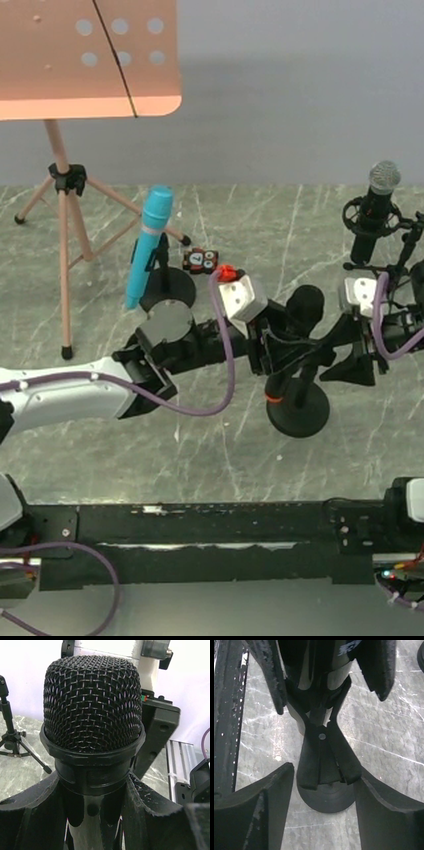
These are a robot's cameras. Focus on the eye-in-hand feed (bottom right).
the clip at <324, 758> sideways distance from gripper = right 0.1 in
